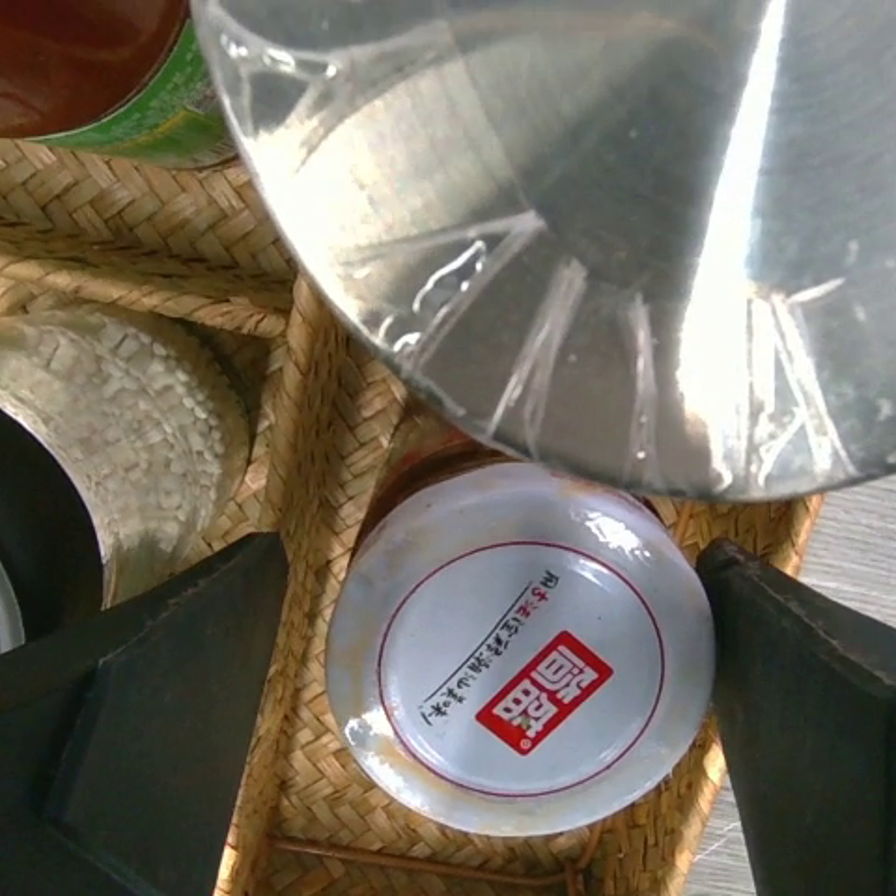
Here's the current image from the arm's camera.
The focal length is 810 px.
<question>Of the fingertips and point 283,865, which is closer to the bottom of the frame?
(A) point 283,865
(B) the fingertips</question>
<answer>A</answer>
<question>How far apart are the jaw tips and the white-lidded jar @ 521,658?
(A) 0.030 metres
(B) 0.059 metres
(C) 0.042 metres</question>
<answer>A</answer>
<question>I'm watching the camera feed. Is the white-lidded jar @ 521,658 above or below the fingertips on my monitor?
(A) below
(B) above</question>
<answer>A</answer>
